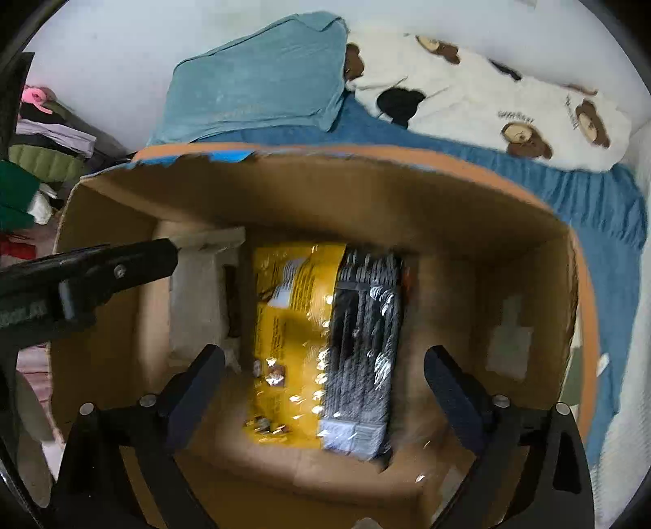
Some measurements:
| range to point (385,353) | 6 inches. |
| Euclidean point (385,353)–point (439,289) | 3 inches. |
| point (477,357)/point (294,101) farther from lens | Point (294,101). |
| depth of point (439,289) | 7 inches. |
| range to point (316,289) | 6 inches. |
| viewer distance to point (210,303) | 7 inches. |
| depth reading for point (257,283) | 7 inches. |
